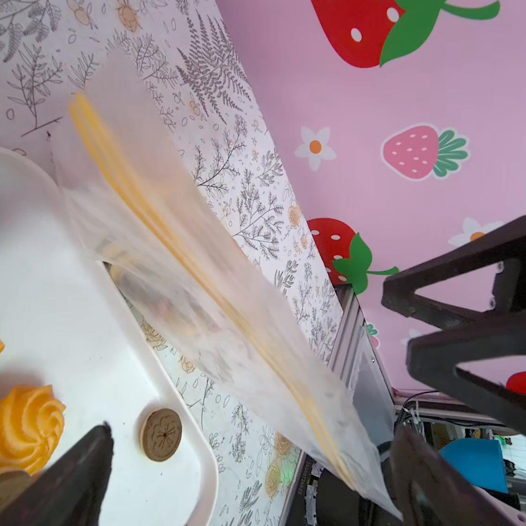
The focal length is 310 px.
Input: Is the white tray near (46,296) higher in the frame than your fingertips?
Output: yes
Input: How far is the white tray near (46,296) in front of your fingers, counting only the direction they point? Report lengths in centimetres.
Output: 8.5 cm
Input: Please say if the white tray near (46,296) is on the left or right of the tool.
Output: left
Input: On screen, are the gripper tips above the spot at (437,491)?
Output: yes
